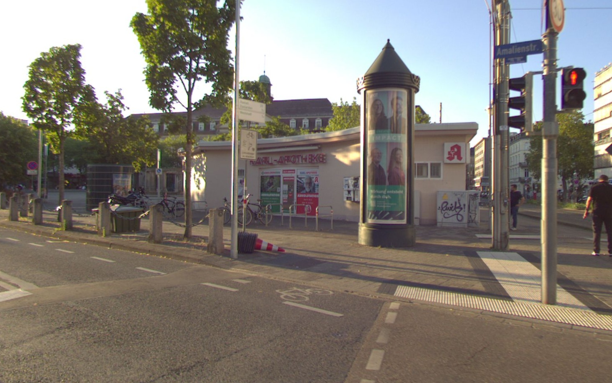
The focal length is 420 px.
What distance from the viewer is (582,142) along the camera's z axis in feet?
231

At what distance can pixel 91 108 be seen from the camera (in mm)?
18081

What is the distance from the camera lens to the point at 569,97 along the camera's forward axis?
5468mm

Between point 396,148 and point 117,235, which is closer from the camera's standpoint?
point 396,148

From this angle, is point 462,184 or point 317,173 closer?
point 462,184

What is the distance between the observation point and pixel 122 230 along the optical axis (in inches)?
553

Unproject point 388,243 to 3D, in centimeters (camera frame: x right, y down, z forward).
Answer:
(208, 126, 1048)

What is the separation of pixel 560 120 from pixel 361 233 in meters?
8.23

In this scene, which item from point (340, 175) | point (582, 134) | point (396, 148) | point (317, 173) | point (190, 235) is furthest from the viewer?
point (582, 134)

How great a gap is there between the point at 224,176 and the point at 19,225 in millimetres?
10019

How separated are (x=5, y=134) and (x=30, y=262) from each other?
108ft

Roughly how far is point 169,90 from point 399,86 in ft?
20.0

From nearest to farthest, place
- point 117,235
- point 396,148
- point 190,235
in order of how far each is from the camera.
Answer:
point 396,148, point 190,235, point 117,235

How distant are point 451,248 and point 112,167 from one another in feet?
67.4

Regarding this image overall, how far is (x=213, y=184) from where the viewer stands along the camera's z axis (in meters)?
24.4

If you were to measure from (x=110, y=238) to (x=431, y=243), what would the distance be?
9135 millimetres

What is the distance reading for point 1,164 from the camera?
34.5m

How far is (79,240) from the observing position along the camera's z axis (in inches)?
512

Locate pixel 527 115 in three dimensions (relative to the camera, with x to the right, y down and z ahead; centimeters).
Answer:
(311, -104, 572)

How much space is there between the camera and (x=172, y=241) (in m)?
11.3

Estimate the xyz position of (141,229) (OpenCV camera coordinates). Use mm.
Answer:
(-5811, 1306, 15106)

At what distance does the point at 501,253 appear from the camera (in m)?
9.19

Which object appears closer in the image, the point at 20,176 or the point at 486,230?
the point at 486,230
